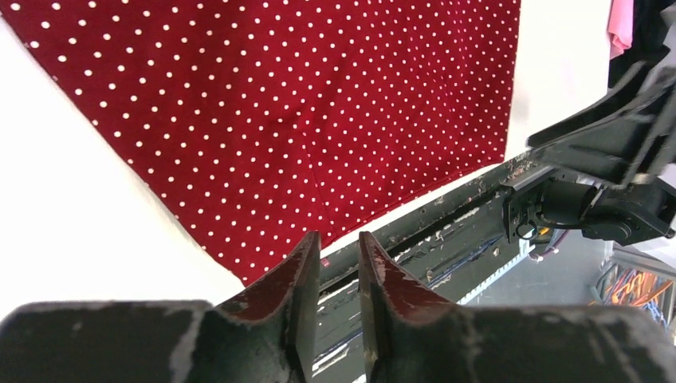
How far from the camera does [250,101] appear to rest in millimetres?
248

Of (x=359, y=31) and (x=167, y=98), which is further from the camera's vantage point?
(x=359, y=31)

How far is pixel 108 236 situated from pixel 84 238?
0.013m

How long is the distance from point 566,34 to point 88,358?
617mm

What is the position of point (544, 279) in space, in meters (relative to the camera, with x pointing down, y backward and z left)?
(0.149, -0.590, -0.346)

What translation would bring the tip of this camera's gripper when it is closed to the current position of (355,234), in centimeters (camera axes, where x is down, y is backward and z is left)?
(2.3, -19.3, -1.4)

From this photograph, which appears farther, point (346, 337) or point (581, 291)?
point (581, 291)

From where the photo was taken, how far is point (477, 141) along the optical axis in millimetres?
392

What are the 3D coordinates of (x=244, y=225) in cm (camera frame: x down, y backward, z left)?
(2.5, -26.4, 7.6)

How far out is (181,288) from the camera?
256 millimetres

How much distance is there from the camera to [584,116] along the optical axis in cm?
34.2

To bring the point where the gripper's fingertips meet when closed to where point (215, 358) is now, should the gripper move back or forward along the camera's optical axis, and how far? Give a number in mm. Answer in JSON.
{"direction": "back", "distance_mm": 106}

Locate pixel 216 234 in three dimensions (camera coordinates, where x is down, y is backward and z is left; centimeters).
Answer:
(3.1, -25.6, 9.4)

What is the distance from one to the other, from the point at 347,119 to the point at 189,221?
15.0 cm

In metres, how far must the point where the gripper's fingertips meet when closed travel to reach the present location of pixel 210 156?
0.138

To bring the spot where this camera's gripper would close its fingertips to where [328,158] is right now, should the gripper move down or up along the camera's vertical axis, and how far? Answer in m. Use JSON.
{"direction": "up", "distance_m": 0.048}

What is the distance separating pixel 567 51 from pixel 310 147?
1.470 feet

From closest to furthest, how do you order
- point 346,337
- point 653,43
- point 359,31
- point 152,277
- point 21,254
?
1. point 21,254
2. point 152,277
3. point 359,31
4. point 346,337
5. point 653,43

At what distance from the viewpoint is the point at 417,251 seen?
1.296ft

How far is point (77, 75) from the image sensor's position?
0.638 feet

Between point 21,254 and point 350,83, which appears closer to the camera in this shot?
point 21,254

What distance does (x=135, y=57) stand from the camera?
8.15 inches

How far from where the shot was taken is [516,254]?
519mm

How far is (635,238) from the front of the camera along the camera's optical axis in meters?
0.418

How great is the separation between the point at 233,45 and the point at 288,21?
1.81 inches

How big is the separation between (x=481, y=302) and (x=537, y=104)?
29.0 cm

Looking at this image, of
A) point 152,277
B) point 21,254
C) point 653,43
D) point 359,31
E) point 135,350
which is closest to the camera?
point 135,350
